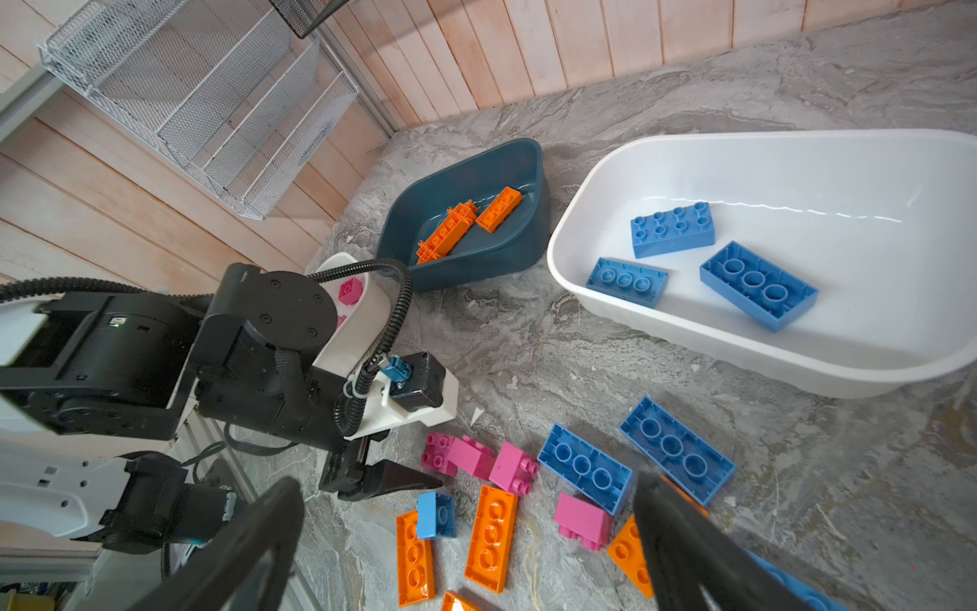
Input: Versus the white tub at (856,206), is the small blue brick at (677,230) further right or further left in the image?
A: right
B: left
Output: B
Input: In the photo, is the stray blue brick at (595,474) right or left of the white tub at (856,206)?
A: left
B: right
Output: A
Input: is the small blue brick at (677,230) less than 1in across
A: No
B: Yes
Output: A
